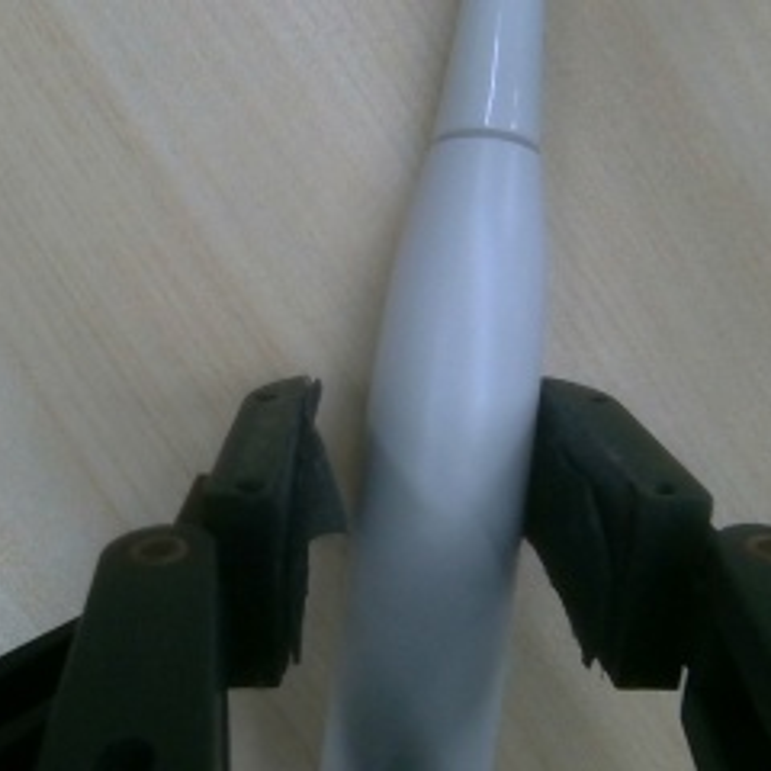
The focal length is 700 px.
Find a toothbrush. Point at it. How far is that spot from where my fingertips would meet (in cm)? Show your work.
Where the fingertips would meet: pixel (413, 425), depth ≈ 11.2 cm
Toothbrush: pixel (460, 338), depth ≈ 8.7 cm
Ahead = object depth − fingertip depth = 8.7 − 11.2 = -2.5 cm
Right of the fingertips ≈ 0.4 cm
Down from the fingertips ≈ -1.2 cm
Distance = √(ahead² + right² + down²) = √((-2.5)² + 0.4² + (-1.2)²) = 2.8 cm
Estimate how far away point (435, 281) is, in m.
0.089
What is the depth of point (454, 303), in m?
0.088
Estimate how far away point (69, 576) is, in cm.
11.2
